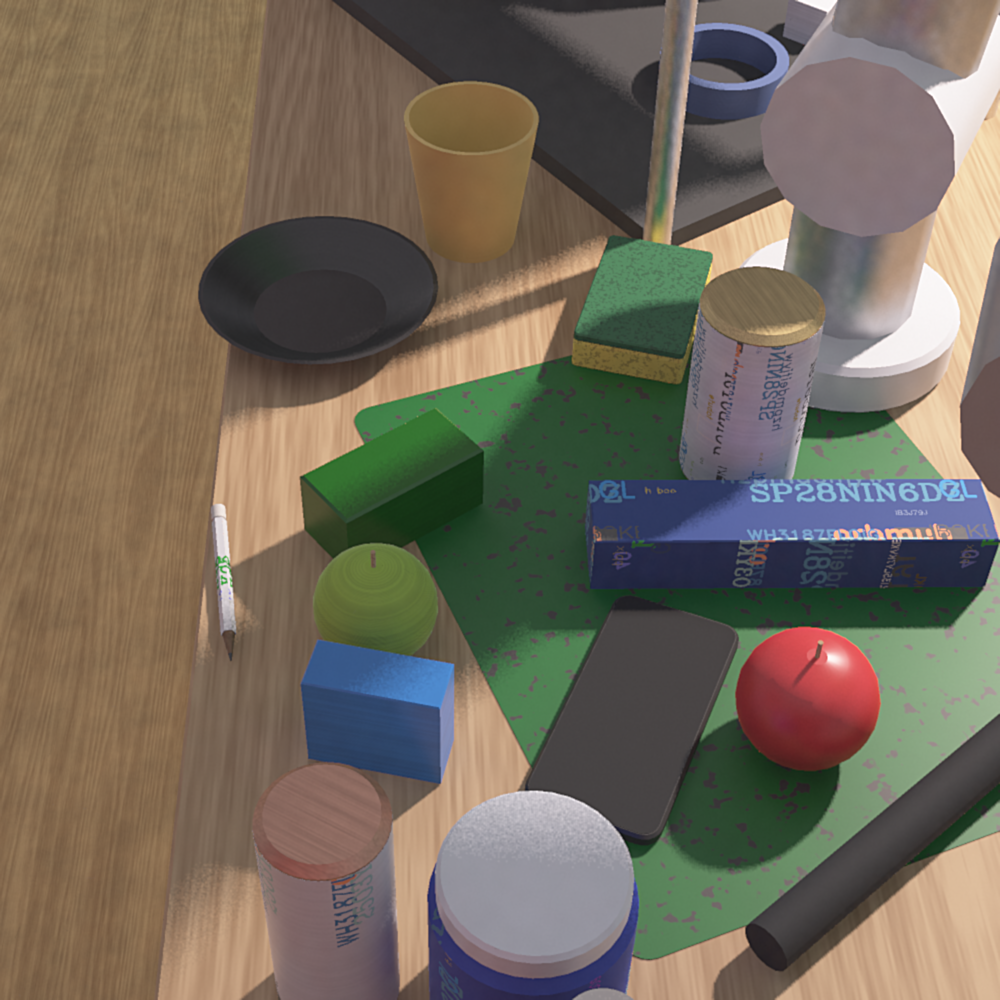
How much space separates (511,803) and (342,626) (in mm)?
175

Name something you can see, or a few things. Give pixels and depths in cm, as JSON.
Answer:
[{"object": "can", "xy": [750, 375], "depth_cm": 87.2}, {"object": "box", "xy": [379, 711], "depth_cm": 77.4}]

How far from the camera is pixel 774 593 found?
89.5 centimetres

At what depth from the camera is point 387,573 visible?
2.702 feet

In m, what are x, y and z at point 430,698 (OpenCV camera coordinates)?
(-0.032, 0.091, 0.767)

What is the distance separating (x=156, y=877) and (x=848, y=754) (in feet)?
3.281

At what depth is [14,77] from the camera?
2.634 meters

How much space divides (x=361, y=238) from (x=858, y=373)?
333 millimetres

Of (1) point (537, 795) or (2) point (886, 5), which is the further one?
(2) point (886, 5)

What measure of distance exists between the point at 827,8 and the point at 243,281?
1.647 feet

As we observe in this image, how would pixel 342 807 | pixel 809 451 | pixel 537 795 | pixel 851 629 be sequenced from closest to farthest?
pixel 342 807 → pixel 537 795 → pixel 851 629 → pixel 809 451

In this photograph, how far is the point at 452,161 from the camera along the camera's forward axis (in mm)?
1028

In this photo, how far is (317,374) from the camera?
1015 millimetres

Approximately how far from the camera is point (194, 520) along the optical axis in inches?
77.12

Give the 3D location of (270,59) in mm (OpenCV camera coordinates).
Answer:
(-174, -335, 1270)

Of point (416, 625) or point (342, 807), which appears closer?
point (342, 807)

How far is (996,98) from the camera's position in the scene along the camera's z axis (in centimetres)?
122.0

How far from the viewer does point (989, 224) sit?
1.138m
